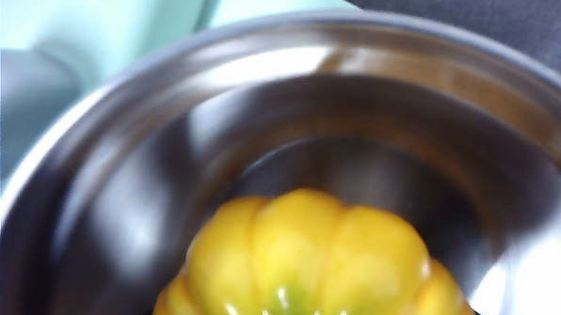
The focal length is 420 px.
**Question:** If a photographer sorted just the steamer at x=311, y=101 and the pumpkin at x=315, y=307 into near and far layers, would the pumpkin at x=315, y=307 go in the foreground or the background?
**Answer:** the foreground

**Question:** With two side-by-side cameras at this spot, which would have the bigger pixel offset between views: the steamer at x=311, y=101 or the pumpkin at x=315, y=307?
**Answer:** the pumpkin

